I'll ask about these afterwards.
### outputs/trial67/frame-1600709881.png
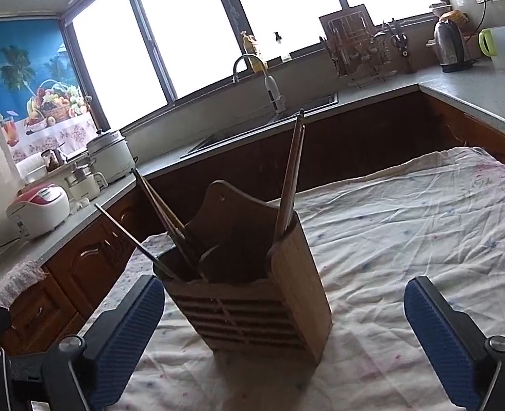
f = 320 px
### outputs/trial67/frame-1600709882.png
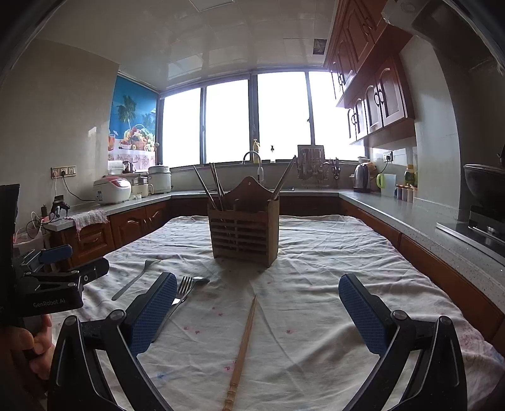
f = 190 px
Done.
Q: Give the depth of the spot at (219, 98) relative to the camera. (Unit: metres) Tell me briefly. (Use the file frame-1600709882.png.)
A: Estimated at 2.13m.
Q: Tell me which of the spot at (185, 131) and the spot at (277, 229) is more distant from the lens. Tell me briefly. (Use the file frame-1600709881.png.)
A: the spot at (185, 131)
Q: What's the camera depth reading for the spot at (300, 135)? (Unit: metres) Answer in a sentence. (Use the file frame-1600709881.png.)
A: That's 0.24m.
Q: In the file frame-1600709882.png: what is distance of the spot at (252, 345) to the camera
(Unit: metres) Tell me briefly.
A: Roughly 0.19m from the viewpoint.
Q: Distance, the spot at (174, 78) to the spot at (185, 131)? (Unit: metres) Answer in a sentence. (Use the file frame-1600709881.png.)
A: It's about 0.42m.
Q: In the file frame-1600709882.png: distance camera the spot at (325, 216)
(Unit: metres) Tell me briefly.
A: About 0.73m.
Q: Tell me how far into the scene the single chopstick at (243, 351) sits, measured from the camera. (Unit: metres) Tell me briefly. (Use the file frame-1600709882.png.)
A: Somewhere near 0.18m.
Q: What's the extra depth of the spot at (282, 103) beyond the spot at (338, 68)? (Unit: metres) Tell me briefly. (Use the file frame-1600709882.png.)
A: Something like 0.70m.
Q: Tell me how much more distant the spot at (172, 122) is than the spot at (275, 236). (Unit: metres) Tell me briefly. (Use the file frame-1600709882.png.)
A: Around 1.86m deeper.
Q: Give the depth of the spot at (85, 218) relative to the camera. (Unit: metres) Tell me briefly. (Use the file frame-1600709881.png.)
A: 1.24m from the camera.
